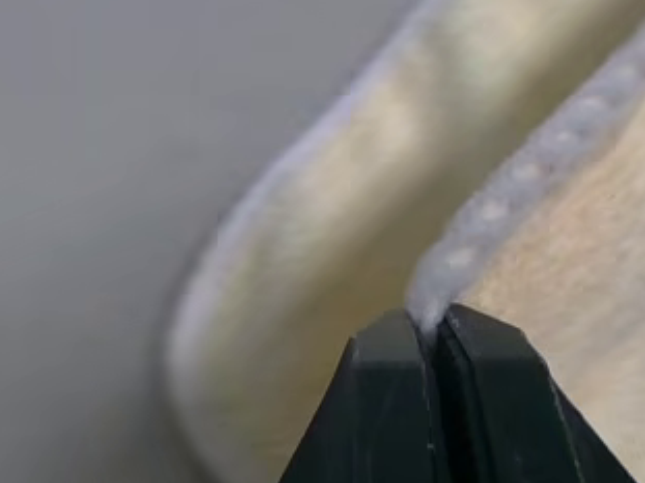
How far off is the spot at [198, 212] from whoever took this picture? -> 22.0cm
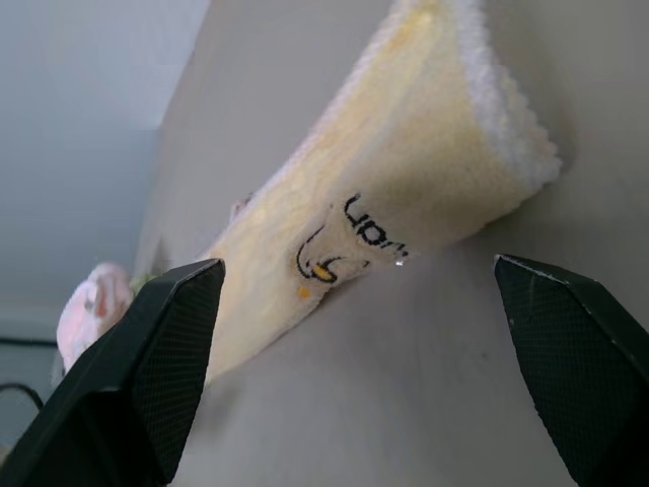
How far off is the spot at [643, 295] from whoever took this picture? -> 9.0cm
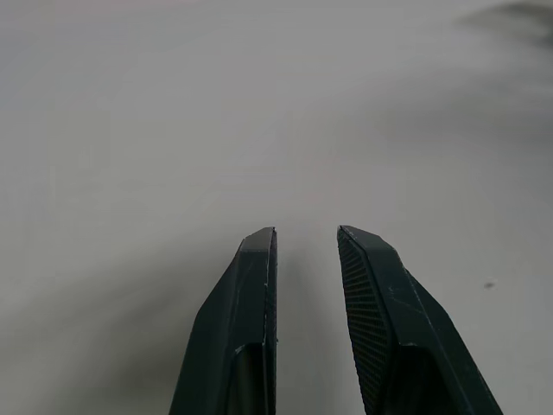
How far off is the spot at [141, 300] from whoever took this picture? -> 11.4cm
